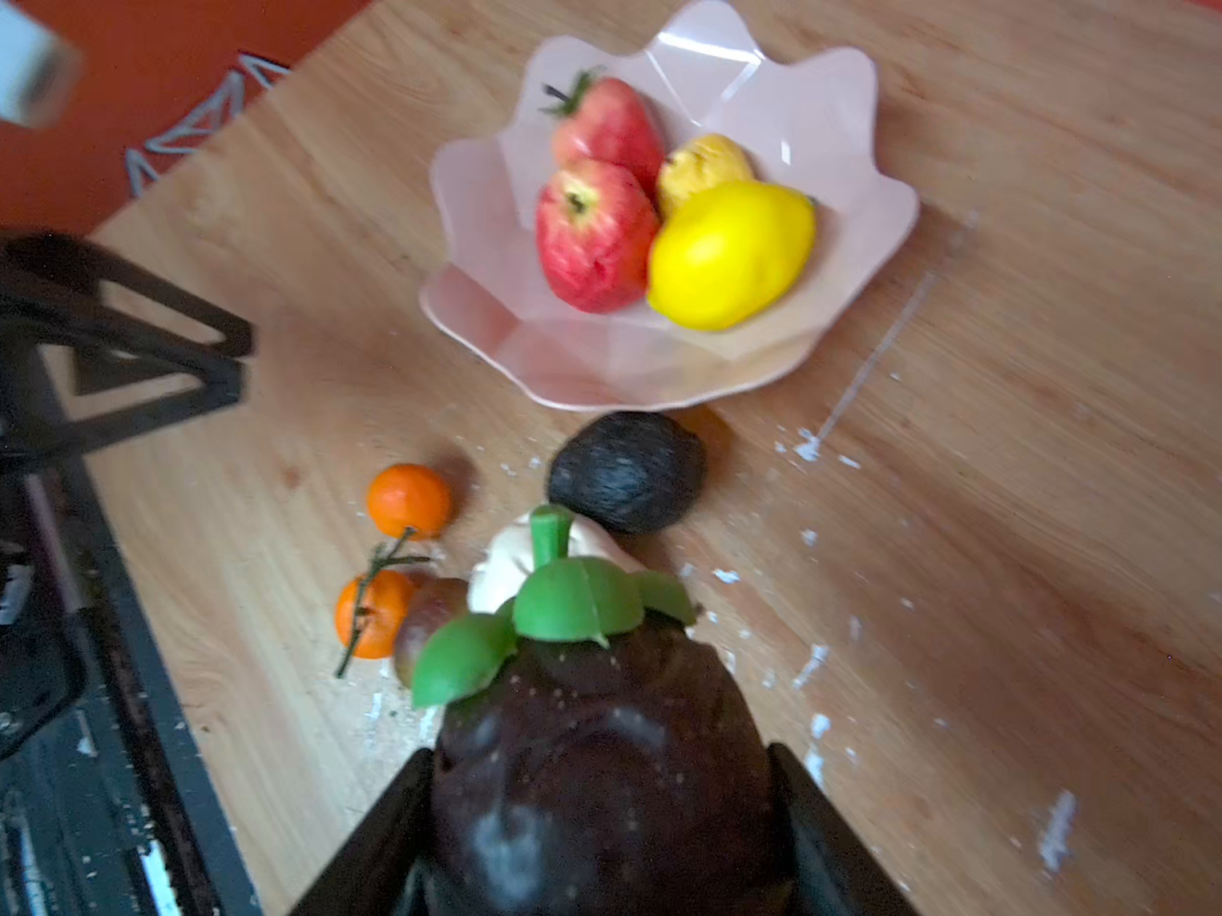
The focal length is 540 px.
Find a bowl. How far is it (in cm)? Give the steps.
Pixel: (583, 365)
Edge pixels: (435, 271), (874, 155)
Span in pixels = √((874 − 435)² + (271 − 155)²) = 454 px
Physical span ≈ 24.4 cm
Distance = focal length × physical span ÷ span in pixels = 540 × 24.4 ÷ 454 = 29.0 cm
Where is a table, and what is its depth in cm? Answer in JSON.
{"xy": [1098, 501], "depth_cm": 25.0}
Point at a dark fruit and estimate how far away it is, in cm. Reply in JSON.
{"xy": [583, 733], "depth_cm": 6.9}
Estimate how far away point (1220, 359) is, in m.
0.26
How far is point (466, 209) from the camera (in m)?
0.33
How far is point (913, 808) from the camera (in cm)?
22.6
